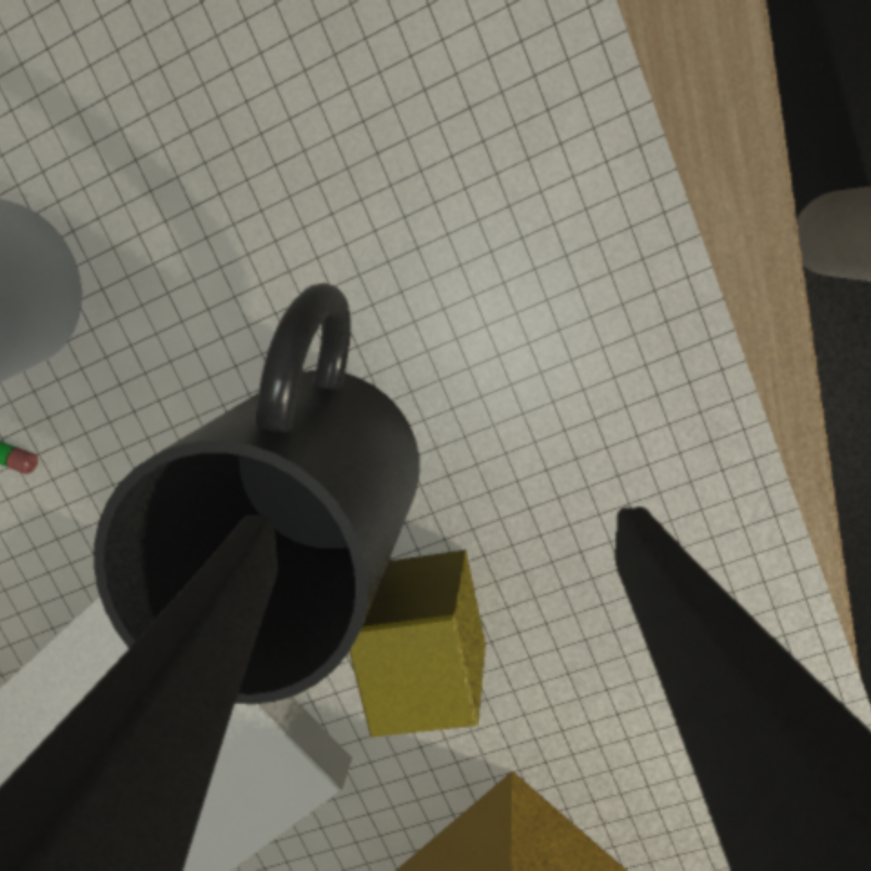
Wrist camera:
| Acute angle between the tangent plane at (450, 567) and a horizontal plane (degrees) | 90° |
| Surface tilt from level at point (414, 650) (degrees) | 0° |
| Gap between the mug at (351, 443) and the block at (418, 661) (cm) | 0.7 centimeters |
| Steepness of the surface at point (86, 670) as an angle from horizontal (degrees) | 0° |
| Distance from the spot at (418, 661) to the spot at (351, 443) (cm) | 7.8 centimeters |
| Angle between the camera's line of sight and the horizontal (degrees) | 75° |
